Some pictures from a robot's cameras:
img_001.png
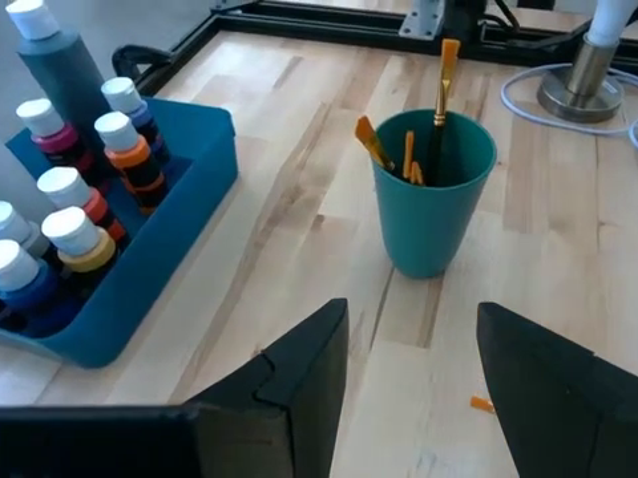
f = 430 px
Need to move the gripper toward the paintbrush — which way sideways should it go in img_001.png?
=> Right.
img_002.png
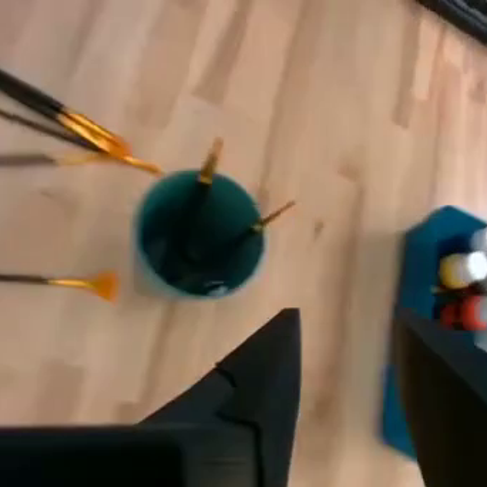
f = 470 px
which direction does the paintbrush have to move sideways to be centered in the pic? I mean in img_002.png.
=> Right.
